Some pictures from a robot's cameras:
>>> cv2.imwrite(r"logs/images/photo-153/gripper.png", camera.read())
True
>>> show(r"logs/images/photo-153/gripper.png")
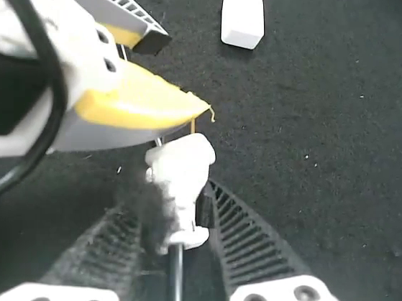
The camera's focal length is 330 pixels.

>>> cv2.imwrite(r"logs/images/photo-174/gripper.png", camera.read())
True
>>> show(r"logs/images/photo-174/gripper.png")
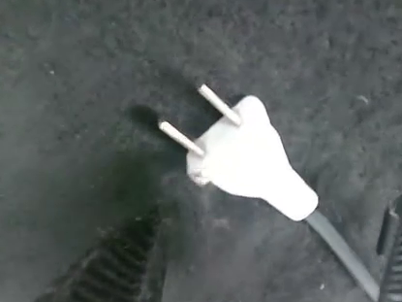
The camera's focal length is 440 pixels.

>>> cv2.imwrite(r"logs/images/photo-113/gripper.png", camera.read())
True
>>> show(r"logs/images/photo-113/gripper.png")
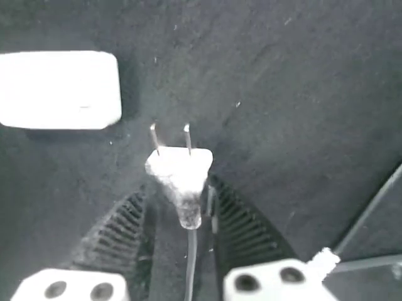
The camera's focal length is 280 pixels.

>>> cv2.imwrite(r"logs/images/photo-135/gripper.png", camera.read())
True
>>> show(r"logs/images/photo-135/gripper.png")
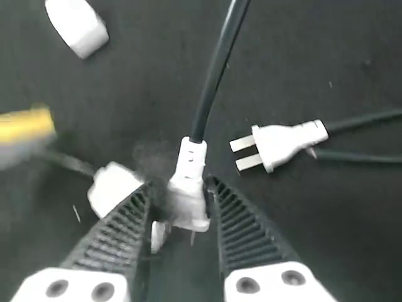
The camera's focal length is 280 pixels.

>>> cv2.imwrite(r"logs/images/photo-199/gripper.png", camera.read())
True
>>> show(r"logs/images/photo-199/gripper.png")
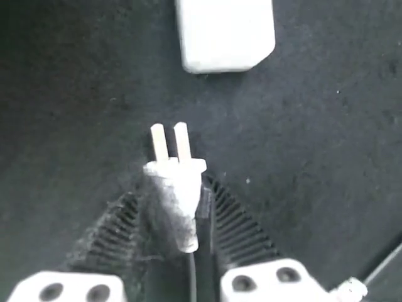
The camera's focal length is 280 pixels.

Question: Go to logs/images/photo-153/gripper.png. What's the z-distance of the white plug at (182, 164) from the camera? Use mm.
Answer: 113 millimeters

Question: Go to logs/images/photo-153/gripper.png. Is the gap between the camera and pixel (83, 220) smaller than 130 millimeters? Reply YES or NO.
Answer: NO

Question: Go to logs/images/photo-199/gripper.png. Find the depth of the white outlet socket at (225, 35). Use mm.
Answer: 98 millimeters

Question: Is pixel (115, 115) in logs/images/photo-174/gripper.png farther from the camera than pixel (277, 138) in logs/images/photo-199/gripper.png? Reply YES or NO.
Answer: NO

